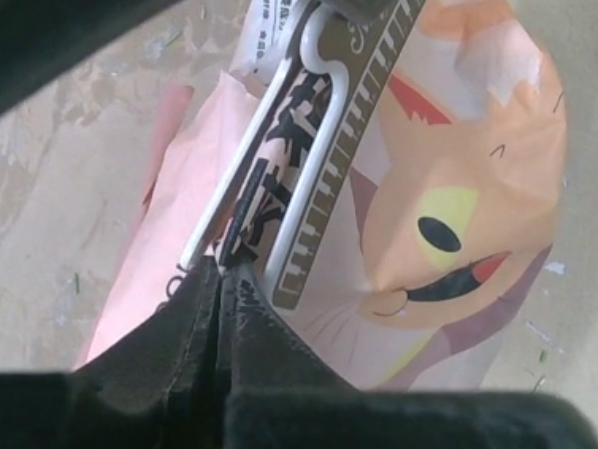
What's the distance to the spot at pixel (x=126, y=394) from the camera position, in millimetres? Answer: 74 mm
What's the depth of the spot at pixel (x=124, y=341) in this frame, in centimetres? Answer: 9.4 cm
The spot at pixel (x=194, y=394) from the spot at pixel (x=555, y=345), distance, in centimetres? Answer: 22.2 cm
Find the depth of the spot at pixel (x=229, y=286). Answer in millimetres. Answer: 127 mm
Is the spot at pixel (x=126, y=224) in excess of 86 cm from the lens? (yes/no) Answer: no
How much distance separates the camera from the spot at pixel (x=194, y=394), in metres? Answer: 0.079 m
